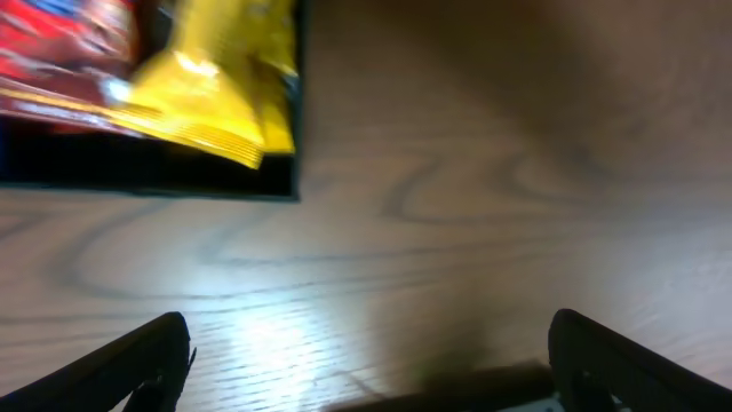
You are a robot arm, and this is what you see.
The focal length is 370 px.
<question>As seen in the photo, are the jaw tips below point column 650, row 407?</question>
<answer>no</answer>
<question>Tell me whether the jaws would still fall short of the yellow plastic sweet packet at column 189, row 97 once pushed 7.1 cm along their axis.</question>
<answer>yes</answer>
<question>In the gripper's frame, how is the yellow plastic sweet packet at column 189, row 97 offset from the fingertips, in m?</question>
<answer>left: 0.076 m, up: 0.046 m, forward: 0.094 m</answer>
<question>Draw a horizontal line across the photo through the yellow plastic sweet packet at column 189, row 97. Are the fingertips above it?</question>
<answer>no</answer>
